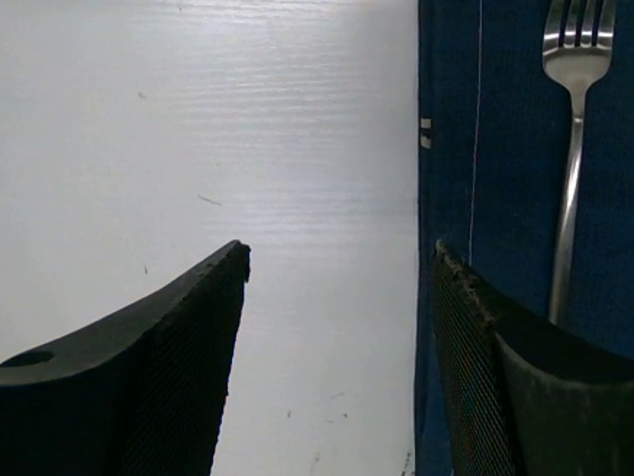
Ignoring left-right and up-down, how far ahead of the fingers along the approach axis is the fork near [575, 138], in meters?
0.085 meters

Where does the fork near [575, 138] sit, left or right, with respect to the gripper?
right

